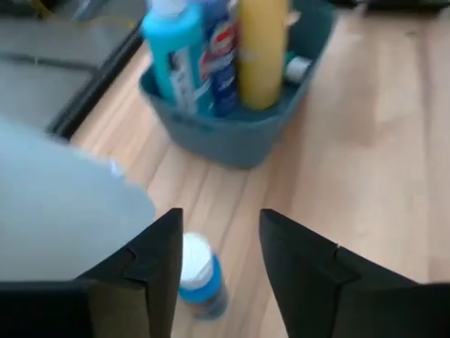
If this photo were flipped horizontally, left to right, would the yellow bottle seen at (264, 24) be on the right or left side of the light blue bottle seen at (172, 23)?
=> Left
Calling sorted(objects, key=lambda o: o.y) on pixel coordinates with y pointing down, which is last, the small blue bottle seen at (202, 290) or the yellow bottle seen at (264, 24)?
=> The small blue bottle
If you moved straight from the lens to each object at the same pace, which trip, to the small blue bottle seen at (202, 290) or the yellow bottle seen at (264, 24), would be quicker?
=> The small blue bottle
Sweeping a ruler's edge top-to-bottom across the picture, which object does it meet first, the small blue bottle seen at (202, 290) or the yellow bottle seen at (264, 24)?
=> The yellow bottle
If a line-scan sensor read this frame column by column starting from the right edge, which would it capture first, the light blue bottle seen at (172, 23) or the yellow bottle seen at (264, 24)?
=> The yellow bottle
